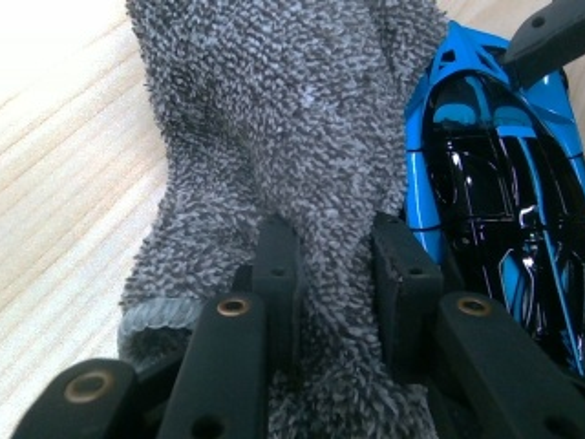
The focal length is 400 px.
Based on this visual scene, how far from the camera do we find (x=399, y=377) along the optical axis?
71 millimetres

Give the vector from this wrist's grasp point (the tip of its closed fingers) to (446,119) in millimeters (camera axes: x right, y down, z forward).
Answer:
(38, -38, 8)

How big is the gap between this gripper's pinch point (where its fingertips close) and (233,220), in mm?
30

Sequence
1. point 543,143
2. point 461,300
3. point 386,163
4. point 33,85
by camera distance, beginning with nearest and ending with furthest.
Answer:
1. point 461,300
2. point 386,163
3. point 543,143
4. point 33,85

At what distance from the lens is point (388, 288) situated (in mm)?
71

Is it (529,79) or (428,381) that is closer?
(428,381)

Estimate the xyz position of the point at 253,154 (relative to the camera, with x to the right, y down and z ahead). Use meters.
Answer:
(-0.009, -0.015, 0.089)

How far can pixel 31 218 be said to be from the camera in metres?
0.123

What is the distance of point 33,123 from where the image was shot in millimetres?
134

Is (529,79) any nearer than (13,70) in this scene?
Yes

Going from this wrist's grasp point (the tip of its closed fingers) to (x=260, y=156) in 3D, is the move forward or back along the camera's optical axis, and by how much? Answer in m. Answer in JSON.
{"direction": "back", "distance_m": 0.028}

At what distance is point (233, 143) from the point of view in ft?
0.315

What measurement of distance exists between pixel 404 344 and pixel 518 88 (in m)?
0.094

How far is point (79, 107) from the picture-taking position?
0.454 ft

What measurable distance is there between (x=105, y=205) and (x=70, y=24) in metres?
0.078

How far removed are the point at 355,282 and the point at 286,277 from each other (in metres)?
0.014

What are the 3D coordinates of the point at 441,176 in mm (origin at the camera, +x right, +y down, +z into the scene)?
(42, -12, 112)

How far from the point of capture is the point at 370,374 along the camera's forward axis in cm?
7.1

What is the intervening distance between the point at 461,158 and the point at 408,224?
0.024m

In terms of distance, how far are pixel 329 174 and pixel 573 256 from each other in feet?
0.238

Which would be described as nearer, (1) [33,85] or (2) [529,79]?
(2) [529,79]

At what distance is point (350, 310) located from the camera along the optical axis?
0.073 meters

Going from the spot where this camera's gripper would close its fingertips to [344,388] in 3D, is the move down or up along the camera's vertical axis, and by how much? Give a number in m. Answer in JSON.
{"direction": "down", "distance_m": 0.023}

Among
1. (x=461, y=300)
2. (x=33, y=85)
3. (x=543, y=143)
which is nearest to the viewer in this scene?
(x=461, y=300)

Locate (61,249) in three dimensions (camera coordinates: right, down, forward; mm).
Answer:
(-71, 9, 121)

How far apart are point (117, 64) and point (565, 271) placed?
0.159 m

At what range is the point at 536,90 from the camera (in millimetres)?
131
